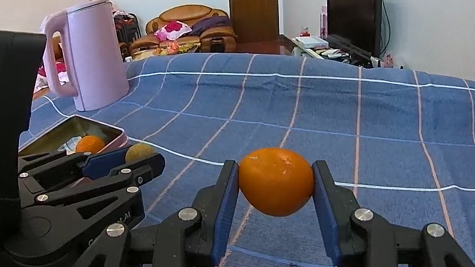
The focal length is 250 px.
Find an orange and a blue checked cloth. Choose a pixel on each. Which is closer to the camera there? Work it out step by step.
Orange: at (275, 177), depth ~ 10.5 cm
Blue checked cloth: at (405, 137), depth ~ 28.3 cm
Depths: 10.5 < 28.3
Answer: orange
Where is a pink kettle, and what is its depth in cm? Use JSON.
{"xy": [93, 59], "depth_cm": 37.5}
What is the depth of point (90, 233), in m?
0.069
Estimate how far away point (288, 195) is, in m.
0.103
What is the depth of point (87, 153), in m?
0.145
